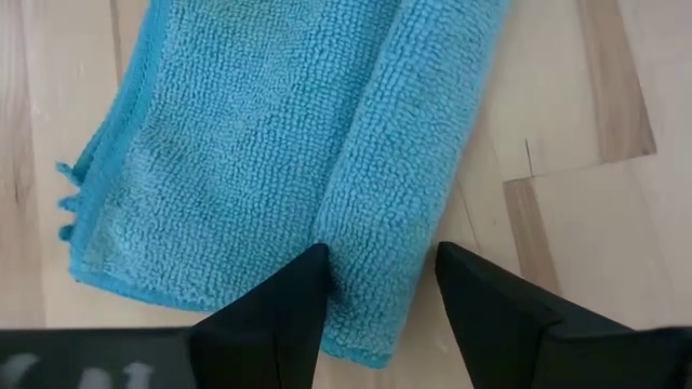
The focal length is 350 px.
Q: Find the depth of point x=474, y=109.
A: about 0.107m
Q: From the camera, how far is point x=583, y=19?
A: about 0.107m
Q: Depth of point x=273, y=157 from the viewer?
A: about 0.117m
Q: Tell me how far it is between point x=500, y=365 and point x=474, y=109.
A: about 0.072m
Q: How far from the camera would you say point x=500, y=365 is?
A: about 0.071m
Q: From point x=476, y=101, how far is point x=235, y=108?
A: about 0.080m
